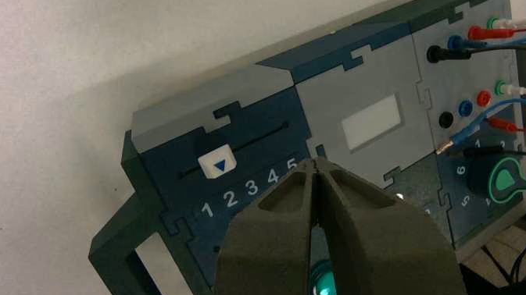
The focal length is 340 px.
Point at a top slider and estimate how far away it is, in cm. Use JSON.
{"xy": [216, 161], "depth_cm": 19.9}
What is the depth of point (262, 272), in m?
0.07
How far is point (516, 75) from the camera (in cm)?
30.2
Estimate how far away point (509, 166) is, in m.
0.29
